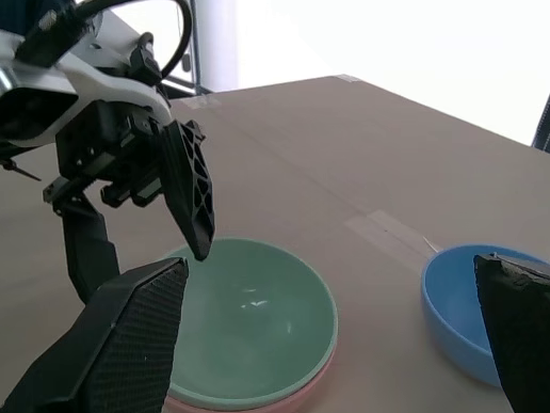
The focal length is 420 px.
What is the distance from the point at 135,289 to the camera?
76mm

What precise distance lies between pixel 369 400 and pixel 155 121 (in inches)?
9.07

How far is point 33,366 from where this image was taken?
61 mm

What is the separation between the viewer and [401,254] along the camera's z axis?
424 millimetres

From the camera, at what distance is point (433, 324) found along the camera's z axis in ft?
0.942

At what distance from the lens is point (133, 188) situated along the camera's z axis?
24.1cm

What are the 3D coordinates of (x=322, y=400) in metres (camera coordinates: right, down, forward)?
(0.033, 0.135, 0.285)

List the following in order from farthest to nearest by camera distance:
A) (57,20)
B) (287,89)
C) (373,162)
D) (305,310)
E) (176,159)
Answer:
1. (287,89)
2. (373,162)
3. (305,310)
4. (176,159)
5. (57,20)

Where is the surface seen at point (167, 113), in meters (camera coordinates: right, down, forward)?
(-0.057, -0.049, 0.229)

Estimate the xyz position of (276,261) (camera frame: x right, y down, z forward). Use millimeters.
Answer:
(2, 42, 315)

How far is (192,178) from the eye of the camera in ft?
0.667

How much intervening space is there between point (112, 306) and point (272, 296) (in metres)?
0.254

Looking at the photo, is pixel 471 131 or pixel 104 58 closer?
pixel 104 58

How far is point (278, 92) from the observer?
823 mm

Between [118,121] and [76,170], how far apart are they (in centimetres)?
3.5

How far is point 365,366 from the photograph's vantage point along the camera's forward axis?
0.309m

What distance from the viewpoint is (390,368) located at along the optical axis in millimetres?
308

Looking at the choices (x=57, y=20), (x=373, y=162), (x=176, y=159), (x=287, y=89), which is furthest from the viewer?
(x=287, y=89)

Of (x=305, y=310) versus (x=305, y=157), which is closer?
(x=305, y=310)

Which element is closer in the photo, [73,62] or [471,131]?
[73,62]

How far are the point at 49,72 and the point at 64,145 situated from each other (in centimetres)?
6.1

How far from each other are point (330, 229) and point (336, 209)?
4.1 centimetres

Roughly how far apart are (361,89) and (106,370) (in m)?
0.862
